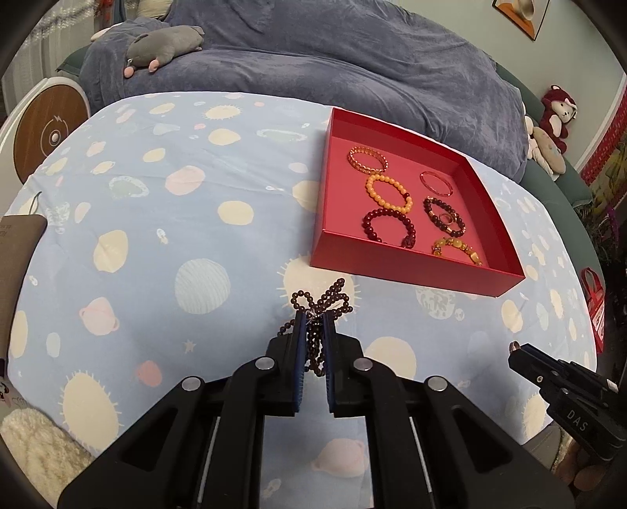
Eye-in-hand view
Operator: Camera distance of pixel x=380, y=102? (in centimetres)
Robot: approx. 74.4 cm
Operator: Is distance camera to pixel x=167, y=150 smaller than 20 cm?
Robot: no
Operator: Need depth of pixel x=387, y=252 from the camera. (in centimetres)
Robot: approx. 17.7 cm
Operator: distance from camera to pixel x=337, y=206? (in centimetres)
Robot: approx. 25.2 cm
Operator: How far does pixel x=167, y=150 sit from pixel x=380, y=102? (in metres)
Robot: approx. 0.785 m
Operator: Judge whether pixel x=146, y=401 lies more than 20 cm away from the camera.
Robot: no
